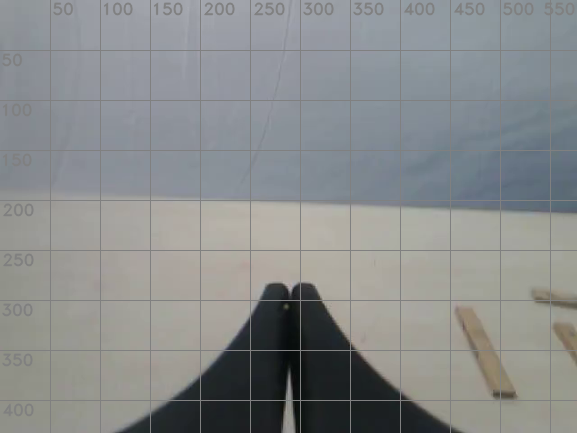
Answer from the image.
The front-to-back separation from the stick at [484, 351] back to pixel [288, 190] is 39.8 cm.
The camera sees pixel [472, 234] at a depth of 65.8 cm.
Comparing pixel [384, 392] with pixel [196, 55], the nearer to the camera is pixel [384, 392].
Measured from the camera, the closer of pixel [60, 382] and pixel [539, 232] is pixel [60, 382].
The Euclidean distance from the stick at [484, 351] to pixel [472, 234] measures 25.9 cm.
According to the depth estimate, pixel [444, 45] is 76.0 cm from the camera.
